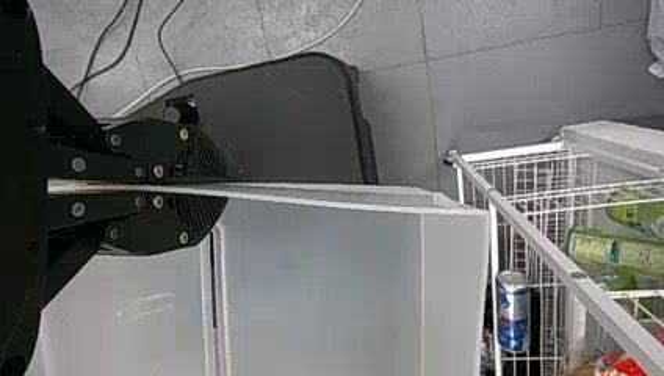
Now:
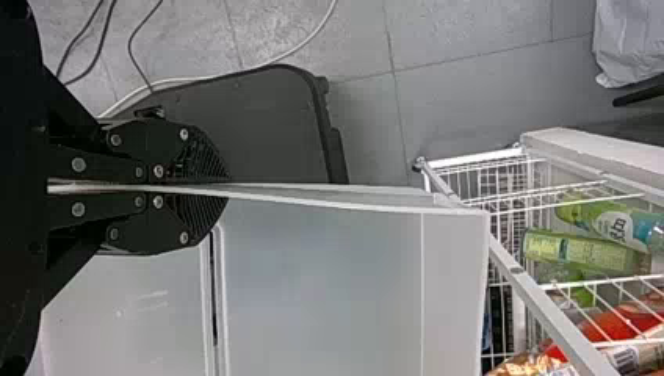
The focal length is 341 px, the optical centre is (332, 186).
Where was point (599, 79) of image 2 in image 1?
[652, 68]
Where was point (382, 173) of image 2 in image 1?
[413, 166]
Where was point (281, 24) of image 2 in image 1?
[310, 11]
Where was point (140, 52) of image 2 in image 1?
[169, 41]
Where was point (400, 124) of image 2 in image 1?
[431, 116]
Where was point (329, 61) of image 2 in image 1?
[360, 50]
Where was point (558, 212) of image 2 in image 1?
[610, 212]
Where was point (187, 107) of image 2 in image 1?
[217, 96]
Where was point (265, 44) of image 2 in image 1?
[294, 33]
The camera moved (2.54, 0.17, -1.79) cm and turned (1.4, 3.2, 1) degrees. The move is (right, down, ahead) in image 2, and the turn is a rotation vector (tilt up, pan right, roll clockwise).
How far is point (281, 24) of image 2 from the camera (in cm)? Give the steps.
Same point in image 1: (310, 11)
Lens distortion: small
With the camera's turn undone = (310, 11) rotated by (-1.4, -3.2, -1) degrees = (288, 21)
Parallax in x = 288 − 281 = 7 px, too small to triangulate
Depth by eye ≈ 93.0 cm
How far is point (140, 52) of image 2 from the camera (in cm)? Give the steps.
Same point in image 1: (169, 41)
Lens distortion: small
With the camera's turn undone = (169, 41) rotated by (-1.4, -3.2, -1) degrees = (144, 50)
Parallax in x = 144 − 140 = 4 px, too small to triangulate
Depth by eye ≈ 99.2 cm
